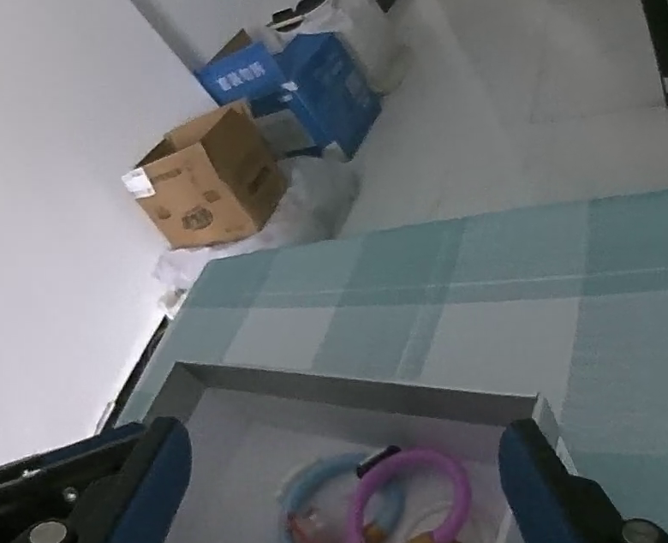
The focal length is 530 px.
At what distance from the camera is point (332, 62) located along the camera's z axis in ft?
4.171

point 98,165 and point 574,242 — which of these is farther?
point 98,165

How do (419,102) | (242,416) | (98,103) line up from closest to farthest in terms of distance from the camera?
1. (242,416)
2. (98,103)
3. (419,102)

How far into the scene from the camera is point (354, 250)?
1.114ft

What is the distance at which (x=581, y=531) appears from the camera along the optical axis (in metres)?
0.069

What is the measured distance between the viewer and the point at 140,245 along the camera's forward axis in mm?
1152

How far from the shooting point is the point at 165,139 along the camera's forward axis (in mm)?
1169

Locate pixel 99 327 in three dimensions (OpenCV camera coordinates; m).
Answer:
(-0.509, 0.119, 1.065)

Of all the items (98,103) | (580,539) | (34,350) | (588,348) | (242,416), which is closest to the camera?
(580,539)

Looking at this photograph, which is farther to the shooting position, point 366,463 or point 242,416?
point 242,416

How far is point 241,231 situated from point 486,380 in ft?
2.858

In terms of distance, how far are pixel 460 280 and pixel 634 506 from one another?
150 mm

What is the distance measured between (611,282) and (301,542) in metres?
0.178

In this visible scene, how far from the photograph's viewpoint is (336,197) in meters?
1.153

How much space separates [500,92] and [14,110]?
1.094 meters

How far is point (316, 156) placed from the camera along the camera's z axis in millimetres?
1337

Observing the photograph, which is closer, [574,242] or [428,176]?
[574,242]

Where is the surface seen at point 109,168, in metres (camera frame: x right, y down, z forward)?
(-0.501, -0.231, 1.089)

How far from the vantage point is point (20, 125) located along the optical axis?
930 mm

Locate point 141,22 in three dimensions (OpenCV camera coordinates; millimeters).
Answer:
(-476, -615, 1143)

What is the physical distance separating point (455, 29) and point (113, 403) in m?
1.491

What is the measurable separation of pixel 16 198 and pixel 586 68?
1270 mm

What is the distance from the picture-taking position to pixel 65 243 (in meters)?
1.013
